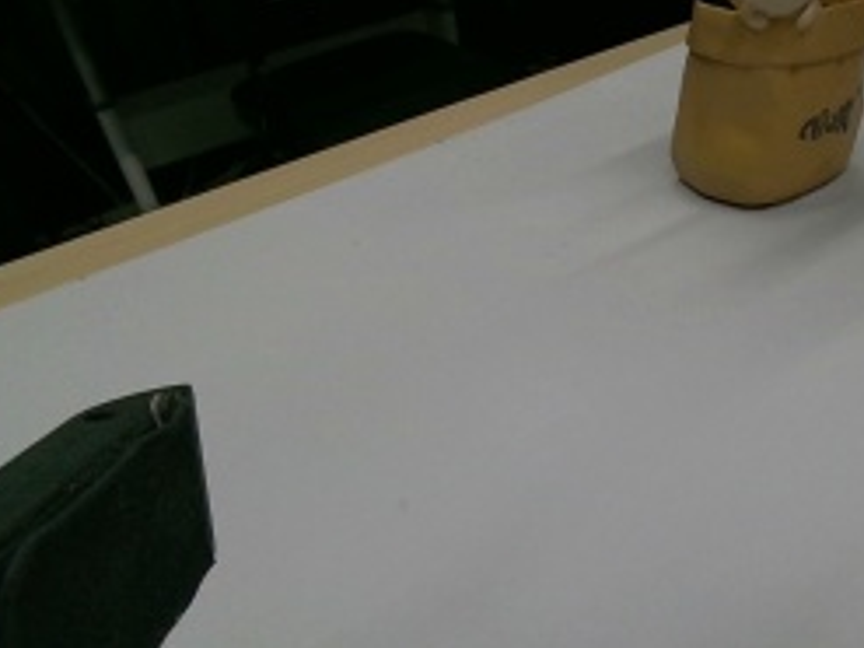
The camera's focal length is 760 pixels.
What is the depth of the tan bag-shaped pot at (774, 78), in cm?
32.4
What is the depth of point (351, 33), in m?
1.51
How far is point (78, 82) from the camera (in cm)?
140.8
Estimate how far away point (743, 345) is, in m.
0.27
